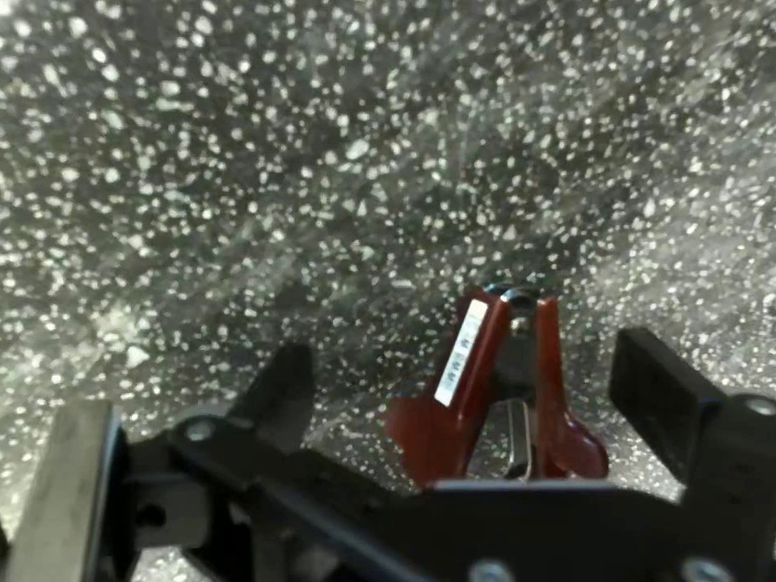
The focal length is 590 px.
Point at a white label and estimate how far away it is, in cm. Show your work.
Location: (477, 309)
Endpoints: (441, 402), (480, 301)
Apparent span = sqrt((480 - 441)^2 + (402 - 301)^2) = 108 px
Actual span ≈ 2.7 cm
Distance from the camera = focal length * actual span / apparent span = 590 * 2.7 / 108 = 14.8 cm
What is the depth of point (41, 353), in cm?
13.2
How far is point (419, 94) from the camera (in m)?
0.125
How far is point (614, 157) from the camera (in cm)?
14.6
